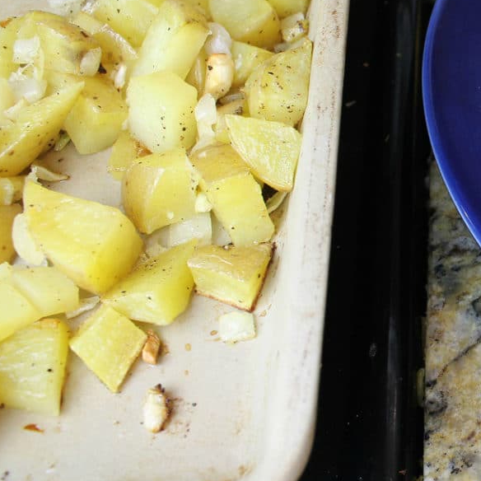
real length of the golden potato chunk near (81,236)	0.04 m
